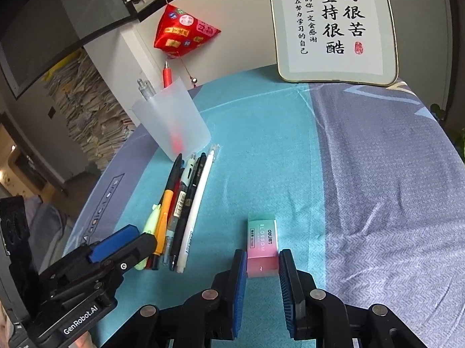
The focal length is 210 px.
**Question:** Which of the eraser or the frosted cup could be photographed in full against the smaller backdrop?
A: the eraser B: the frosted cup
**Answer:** A: the eraser

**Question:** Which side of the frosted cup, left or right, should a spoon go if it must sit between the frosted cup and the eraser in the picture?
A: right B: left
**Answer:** A: right

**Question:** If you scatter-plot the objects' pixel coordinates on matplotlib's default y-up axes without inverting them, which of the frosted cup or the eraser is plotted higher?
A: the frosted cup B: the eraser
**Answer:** B: the eraser

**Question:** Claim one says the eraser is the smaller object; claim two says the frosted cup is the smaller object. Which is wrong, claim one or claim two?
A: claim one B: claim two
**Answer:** B: claim two

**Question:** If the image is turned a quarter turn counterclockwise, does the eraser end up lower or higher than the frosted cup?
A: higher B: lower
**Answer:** A: higher

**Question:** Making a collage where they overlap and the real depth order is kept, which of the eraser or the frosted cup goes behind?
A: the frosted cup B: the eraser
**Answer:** A: the frosted cup

